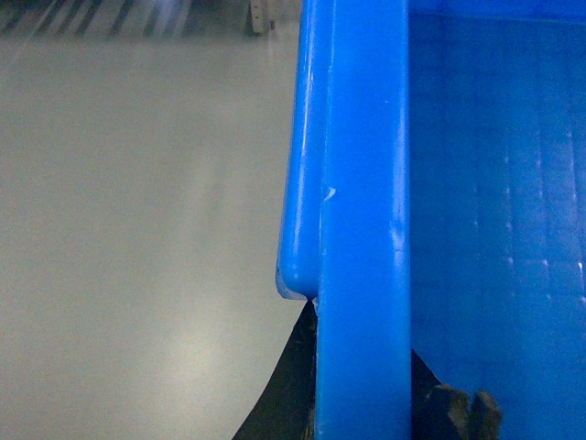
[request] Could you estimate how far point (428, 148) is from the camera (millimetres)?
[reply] 233
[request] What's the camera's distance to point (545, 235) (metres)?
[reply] 0.220
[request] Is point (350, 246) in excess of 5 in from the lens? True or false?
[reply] False.
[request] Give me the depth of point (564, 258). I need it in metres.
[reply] 0.217
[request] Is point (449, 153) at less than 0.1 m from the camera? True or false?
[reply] False.
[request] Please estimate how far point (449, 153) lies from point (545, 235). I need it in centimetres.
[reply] 7.5
